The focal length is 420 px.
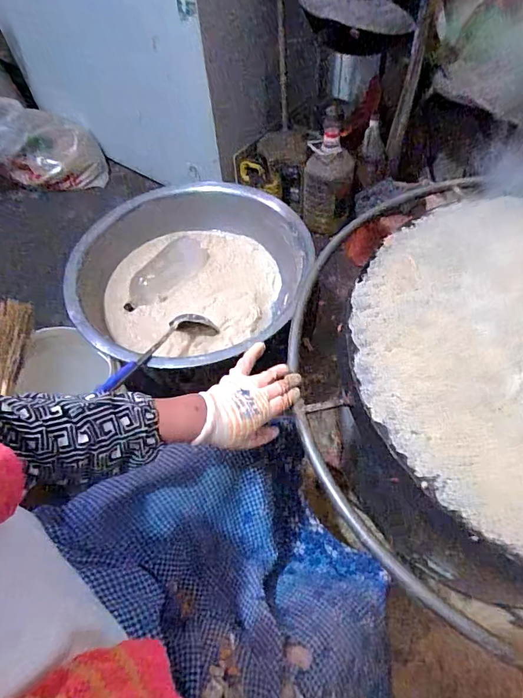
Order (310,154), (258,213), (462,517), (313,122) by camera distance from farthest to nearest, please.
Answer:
(313,122), (310,154), (258,213), (462,517)

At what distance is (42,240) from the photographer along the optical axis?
5.811 feet

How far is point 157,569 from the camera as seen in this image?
1.661ft

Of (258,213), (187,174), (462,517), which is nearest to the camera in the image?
(462,517)

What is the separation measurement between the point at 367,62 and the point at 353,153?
229mm

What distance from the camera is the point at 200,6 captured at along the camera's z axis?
1.10 meters

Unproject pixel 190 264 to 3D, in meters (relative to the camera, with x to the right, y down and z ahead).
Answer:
(-0.175, -0.207, 1.047)

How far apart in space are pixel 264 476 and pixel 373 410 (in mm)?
202

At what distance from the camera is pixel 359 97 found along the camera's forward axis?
1367 mm

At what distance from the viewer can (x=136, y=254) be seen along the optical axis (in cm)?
106.1

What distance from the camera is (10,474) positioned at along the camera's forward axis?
0.28 m

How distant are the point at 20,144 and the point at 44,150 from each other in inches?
3.48

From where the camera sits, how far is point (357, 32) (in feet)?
3.47

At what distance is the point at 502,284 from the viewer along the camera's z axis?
2.149 feet

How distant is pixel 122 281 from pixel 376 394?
0.70 m

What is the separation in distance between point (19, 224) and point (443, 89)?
1614mm

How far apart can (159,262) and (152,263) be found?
0.02 meters

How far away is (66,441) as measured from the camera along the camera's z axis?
0.43 m

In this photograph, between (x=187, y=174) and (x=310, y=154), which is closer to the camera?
(x=310, y=154)

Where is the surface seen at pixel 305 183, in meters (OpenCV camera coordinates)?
(0.144, -0.541, 1.387)

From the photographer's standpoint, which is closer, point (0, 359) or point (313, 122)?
point (0, 359)

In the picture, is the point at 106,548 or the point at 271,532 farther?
the point at 271,532

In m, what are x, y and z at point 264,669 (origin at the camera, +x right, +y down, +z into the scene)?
(0.004, 0.351, 0.464)
